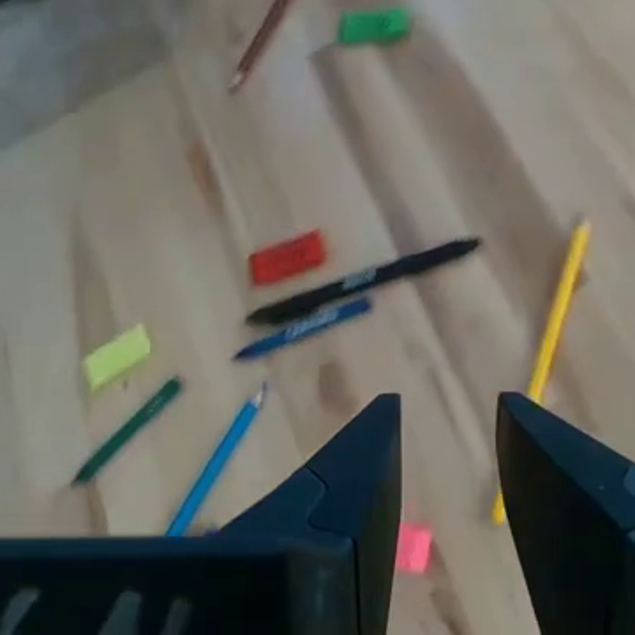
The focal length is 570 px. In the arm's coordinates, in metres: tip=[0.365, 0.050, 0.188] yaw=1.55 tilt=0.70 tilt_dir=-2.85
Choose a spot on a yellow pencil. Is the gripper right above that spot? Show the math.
Yellow pencil: at (568, 281)
Spot straight below the gripper: (520, 468)
Gap right in the image ≈ 0.032 m
Gap up in the image ≈ 0.098 m
Image right, in the arm's axes = (cos(yaw), sin(yaw)) = (cos(1.55), sin(1.55)) = (0.021, 1.000)
Image up, in the arm's axes = (-sin(yaw), cos(yaw)) = (-1.000, 0.021)
Move = gap right × image right + gap up × image up = 0.032 × (0.021, 1.000) + 0.098 × (-1.000, 0.021) = (-0.097, 0.034) m
Goal = tip + move = (0.365, 0.050) + (-0.097, 0.034) = (0.268, 0.084) m
Length of the move = √((-0.097)² + 0.034²) = 0.103 m
Lined up (within 0.02 m)? 0.103 ≥ 0.02, so no
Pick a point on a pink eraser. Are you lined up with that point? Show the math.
Pink eraser: at (415, 535)
Spot straight below the gripper: (520, 468)
Gap right in the image ≈ -0.055 m
Gap up in the image ≈ -0.032 m
Image right, in the arm's axes = (cos(yaw), sin(yaw)) = (cos(1.55), sin(1.55)) = (0.021, 1.000)
Image up, in the arm's axes = (-sin(yaw), cos(yaw)) = (-1.000, 0.021)
Move = gap right × image right + gap up × image up = -0.055 × (0.021, 1.000) + (-0.032) × (-1.000, 0.021) = (0.031, -0.056) m
Goal = tip + move = (0.365, 0.050) + (0.031, -0.056) = (0.396, -0.006) m
Length of the move = √(0.031² + (-0.056)²) = 0.064 m
Lined up (within 0.02 m)? 0.064 ≥ 0.02, so no
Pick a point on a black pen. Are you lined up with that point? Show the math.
Black pen: at (274, 314)
Spot straight below the gripper: (520, 468)
Gap right in the image ≈ -0.139 m
Gap up in the image ≈ 0.091 m
Image right, in the arm's axes = (cos(yaw), sin(yaw)) = (cos(1.55), sin(1.55)) = (0.021, 1.000)
Image up, in the arm's axes = (-sin(yaw), cos(yaw)) = (-1.000, 0.021)
Move = gap right × image right + gap up × image up = -0.139 × (0.021, 1.000) + 0.091 × (-1.000, 0.021) = (-0.094, -0.137) m
Goal = tip + move = (0.365, 0.050) + (-0.094, -0.137) = (0.271, -0.087) m
Length of the move = √((-0.094)² + (-0.137)²) = 0.166 m
Lined up (within 0.02 m)? 0.166 ≥ 0.02, so no
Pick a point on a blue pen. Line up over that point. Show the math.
Blue pen: at (251, 408)
Spot straight below the gripper: (520, 468)
Gap right in the image ≈ -0.151 m
Gap up in the image ≈ 0.036 m
Image right, in the arm's axes = (cos(yaw), sin(yaw)) = (cos(1.55), sin(1.55)) = (0.021, 1.000)
Image up, in the arm's axes = (-sin(yaw), cos(yaw)) = (-1.000, 0.021)
Move = gap right × image right + gap up × image up = -0.151 × (0.021, 1.000) + 0.036 × (-1.000, 0.021) = (-0.039, -0.150) m
Goal = tip + move = (0.365, 0.050) + (-0.039, -0.150) = (0.326, -0.100) m
Length of the move = √((-0.039)² + (-0.150)²) = 0.155 m
Lined up already (within 0.02 m)? 0.155 ≥ 0.02, so no
